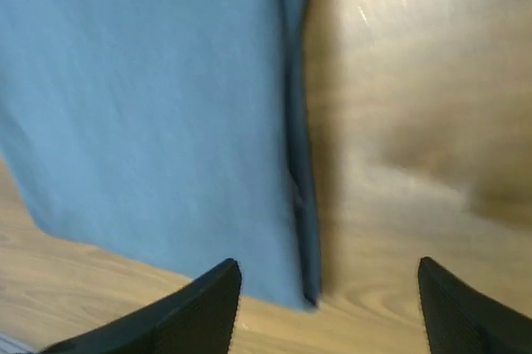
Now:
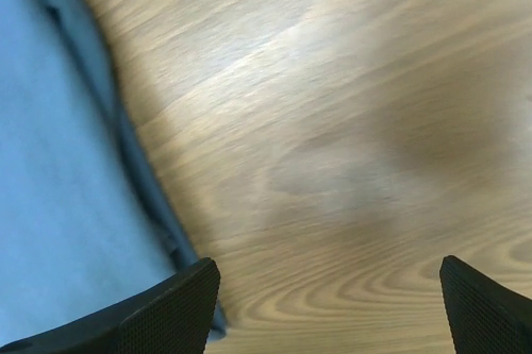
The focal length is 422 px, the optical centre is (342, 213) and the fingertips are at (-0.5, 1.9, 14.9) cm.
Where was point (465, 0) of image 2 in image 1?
out of view
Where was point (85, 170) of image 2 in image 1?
[243, 94]
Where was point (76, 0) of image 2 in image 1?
out of view
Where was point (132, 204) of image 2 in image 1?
[278, 148]
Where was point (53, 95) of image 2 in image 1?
out of view
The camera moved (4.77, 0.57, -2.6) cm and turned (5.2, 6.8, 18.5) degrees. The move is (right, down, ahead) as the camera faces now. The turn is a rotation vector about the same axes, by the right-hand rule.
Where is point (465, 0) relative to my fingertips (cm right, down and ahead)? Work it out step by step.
Same point in image 1: out of view, so can't triangulate
Depth ≈ 14.6 cm
Right of the camera = (x − centre x) × depth ÷ focal length = (465 − 342) × 14.6 ÷ 422 = 4.3 cm
Down from the camera = (y − centre y) × depth ÷ focal length = (0 − 213) × 14.6 ÷ 422 = -7.4 cm
Offset = (right, down, depth) − fingertips = (4.3, -7.4, 14.6) − (-0.5, 1.9, 14.9) = (4.8, -9.3, -0.3) cm
Would closing now pinch that exact spot? no
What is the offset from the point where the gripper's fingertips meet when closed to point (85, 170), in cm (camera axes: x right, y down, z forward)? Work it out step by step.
Same point in image 1: (243, 94)
Lens distortion: small
Without the rotation = (243, 94) rotated by (-5.2, -6.8, -18.5) degrees = (164, 176)
Parallax in x = 164 − 85 = 79 px
Pixels from centre = 164 − 342 = -178 px
Depth = (focal length × move right − pixels from centre × move ahead) ÷ parallax = (422 × 4.77 − (-178) × (-2.6)) ÷ 79 = (2012.94 − 462.8) ÷ 79 = 1550.14 ÷ 79 = 19.6 cm
Right of the camera ≈ -12.1 cm
Down from the camera ≈ -2.0 cm
Offset = (right, down, depth) − fingertips = (-12.1, -2.0, 19.6) − (-0.5, 1.9, 14.9) = (-11.6, -3.9, 4.7) cm
Would closing now pinch that exact spot? no
